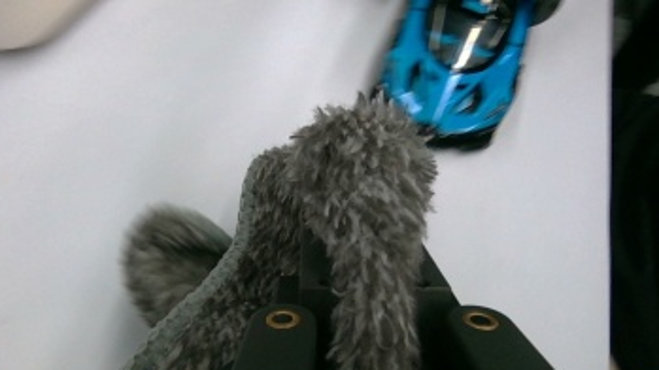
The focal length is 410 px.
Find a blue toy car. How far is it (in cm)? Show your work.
Pixel: (450, 70)
Edges: (392, 49), (516, 82)
Apparent size = sqrt((516 - 392)**2 + (82 - 49)**2) = 128 px
Actual size ~ 6.4 cm
Distance from the camera = focal length * actual size / apparent size = 410 * 6.4 / 128 = 20.5 cm
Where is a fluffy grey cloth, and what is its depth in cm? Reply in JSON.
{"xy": [342, 184], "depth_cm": 7.8}
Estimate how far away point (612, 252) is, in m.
0.277
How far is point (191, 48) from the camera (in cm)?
21.9
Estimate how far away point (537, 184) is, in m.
0.210
